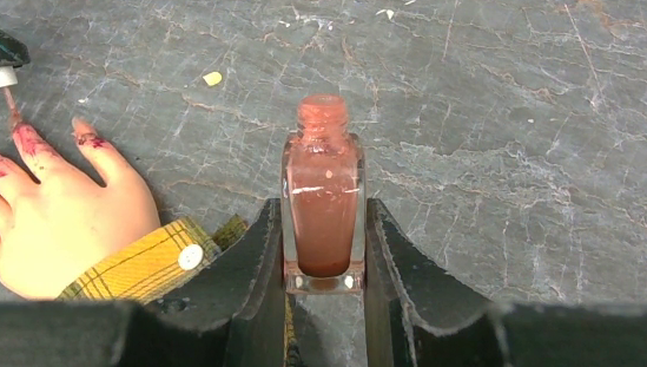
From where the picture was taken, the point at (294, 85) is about 333mm away.
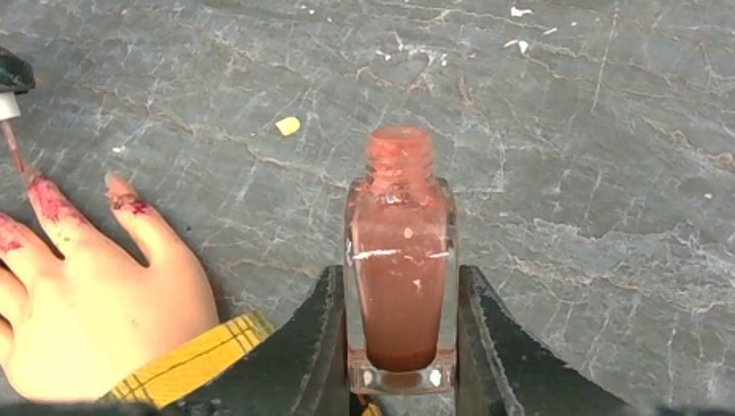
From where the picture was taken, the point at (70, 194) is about 367mm away.
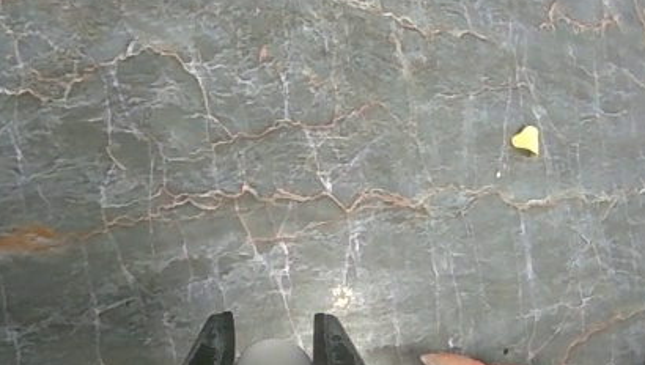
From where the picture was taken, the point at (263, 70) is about 182mm away.
